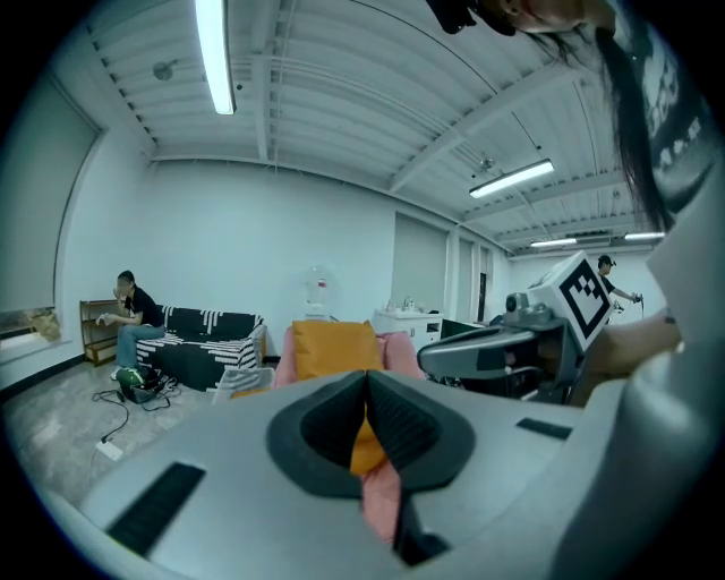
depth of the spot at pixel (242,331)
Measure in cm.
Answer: 179.0cm
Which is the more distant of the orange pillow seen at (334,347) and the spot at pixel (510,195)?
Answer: The spot at pixel (510,195)
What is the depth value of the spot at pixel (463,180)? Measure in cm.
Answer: 210.9cm
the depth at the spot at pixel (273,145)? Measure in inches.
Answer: 65.2in
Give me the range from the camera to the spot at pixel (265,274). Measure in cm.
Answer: 197.6cm
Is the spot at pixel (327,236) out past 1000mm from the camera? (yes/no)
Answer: Yes
